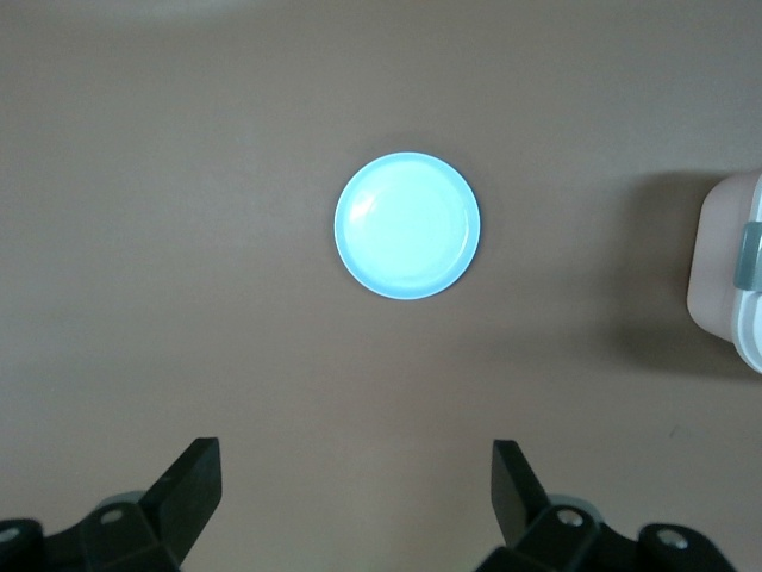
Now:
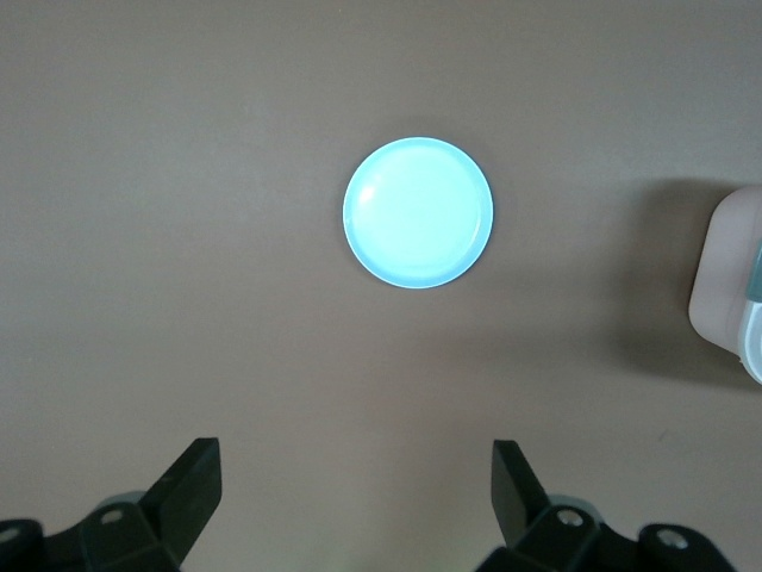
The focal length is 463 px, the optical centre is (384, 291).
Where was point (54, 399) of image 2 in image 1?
[76, 426]
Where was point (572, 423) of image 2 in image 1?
[577, 424]
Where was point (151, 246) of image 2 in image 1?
[158, 274]
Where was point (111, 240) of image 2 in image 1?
[120, 271]
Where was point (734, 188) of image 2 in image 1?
[721, 178]
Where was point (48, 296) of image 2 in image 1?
[66, 328]
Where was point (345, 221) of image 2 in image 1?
[337, 238]
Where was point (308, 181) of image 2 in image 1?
[300, 203]
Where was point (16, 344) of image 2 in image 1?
[39, 376]
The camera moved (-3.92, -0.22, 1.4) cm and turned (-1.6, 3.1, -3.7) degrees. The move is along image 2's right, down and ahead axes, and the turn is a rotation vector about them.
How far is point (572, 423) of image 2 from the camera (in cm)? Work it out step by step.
In image 1: (577, 424)
Lens distortion: small
Without the rotation = (577, 424) rotated by (1.6, -3.1, 3.7) degrees = (539, 419)
Parallax in x = 539 − 572 = -33 px
Pixels from centre = 539 − 384 = 155 px
Depth = (focal length × move right − pixels from centre × move ahead) ÷ parallax = (463 × (-3.92) − 155 × 1.4) ÷ (-33) = (-1814.96 − 217) ÷ (-33) = -2031.96 ÷ (-33) = 61.6 cm
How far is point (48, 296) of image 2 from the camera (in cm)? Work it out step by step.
In image 1: (66, 328)
Lens distortion: small
Without the rotation = (66, 328) rotated by (1.6, -3.1, 3.7) degrees = (27, 294)
Parallax in x = 27 − 48 = -21 px
Pixels from centre = 27 − 384 = -357 px
Depth = (focal length × move right − pixels from centre × move ahead) ÷ parallax = (463 × (-3.92) − (-357) × 1.4) ÷ (-21) = (-1814.96 − (-499.8)) ÷ (-21) = -1315.16 ÷ (-21) = 62.6 cm
